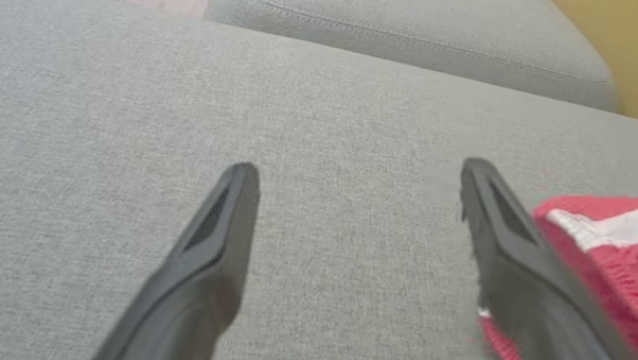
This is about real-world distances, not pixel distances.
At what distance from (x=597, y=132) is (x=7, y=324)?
42.3 cm

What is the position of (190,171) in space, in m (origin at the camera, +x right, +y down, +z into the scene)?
(-0.066, -0.005, 0.272)

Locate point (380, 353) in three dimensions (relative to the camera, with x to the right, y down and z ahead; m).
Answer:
(0.026, 0.071, 0.218)

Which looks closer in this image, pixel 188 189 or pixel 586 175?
pixel 188 189

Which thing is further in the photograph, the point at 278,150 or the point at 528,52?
the point at 528,52

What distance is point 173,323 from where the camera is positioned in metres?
0.07

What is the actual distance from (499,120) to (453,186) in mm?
116

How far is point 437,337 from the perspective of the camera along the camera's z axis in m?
0.23

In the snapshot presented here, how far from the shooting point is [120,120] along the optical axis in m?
0.29

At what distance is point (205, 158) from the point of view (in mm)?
282

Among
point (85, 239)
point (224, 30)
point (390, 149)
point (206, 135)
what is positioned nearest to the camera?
point (85, 239)

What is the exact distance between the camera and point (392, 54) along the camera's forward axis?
616 mm

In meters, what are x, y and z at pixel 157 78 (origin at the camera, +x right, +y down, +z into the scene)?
(-0.103, -0.066, 0.336)

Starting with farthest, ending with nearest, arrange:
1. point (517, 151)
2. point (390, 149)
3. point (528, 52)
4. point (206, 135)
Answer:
point (528, 52)
point (517, 151)
point (390, 149)
point (206, 135)

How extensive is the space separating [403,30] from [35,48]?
1.325 ft

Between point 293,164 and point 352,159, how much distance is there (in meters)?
0.04

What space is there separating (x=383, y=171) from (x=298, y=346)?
0.12 m

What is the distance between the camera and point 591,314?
6.9cm

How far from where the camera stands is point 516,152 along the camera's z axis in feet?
1.17

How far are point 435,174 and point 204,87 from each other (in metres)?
0.16

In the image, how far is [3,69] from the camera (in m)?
0.31

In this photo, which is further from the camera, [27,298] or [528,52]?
[528,52]

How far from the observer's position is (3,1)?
0.39 meters
